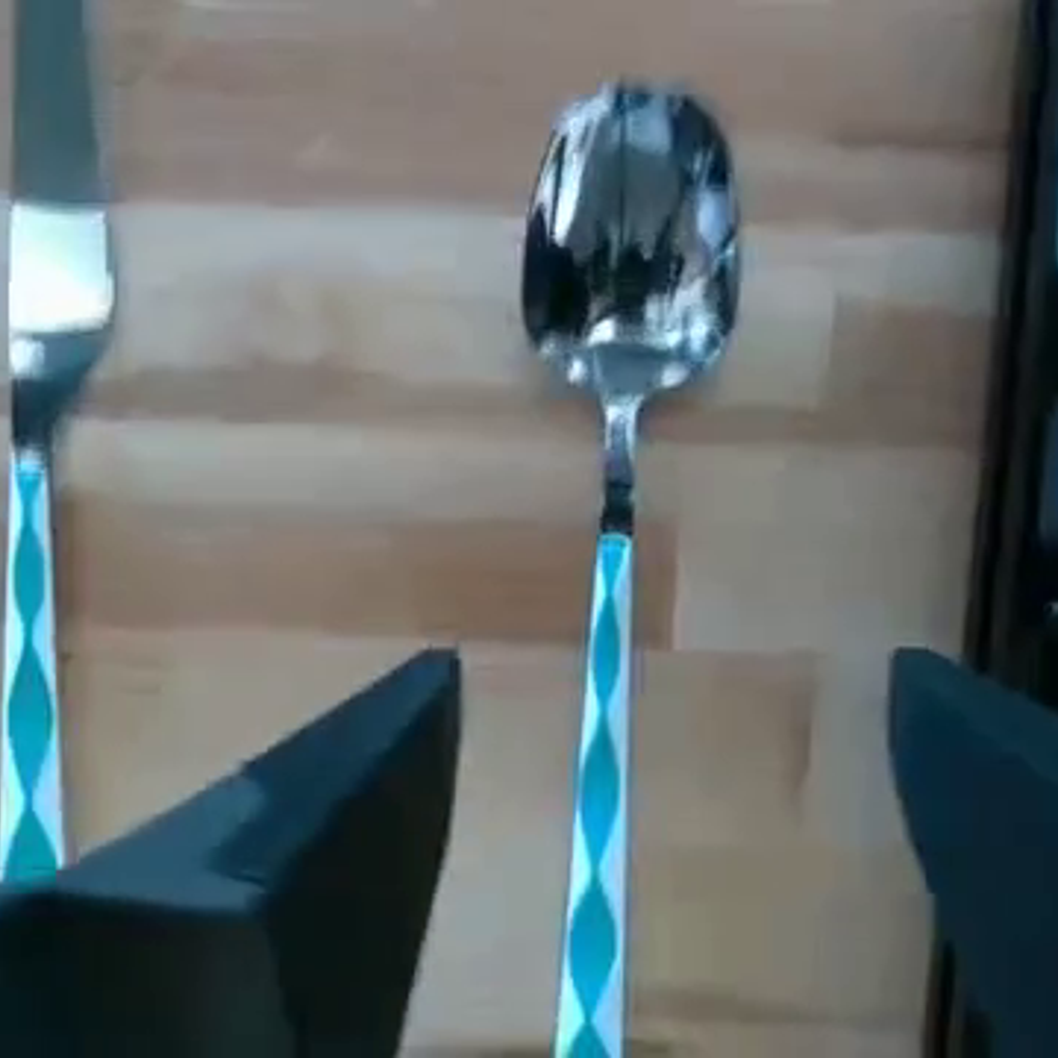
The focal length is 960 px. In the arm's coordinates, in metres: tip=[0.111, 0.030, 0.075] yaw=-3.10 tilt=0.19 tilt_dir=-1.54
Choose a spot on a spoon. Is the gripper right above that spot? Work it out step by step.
Spoon: at (621, 442)
Spot straight below the gripper: (646, 546)
Offset right in the picture ≈ -0.006 m
Offset up in the picture ≈ 0.021 m
Picture right, in the arm's axes = (cos(yaw), sin(yaw)) = (cos(-3.10), sin(-3.10)) = (-0.999, -0.042)
Picture up, in the arm's axes = (-sin(yaw), cos(yaw)) = (0.042, -0.999)
Move = offset right · picture right + offset up · picture up = -0.006 · (-0.999, -0.042) + 0.021 · (0.042, -0.999) = (0.007, -0.021) m
Target = tip + move = (0.111, 0.030) + (0.007, -0.021) = (0.118, 0.009) m
Length of the move = √(0.007² + (-0.021)²) = 0.022 m
Lined up (within 0.02 m)? 0.022 ≥ 0.02, so no
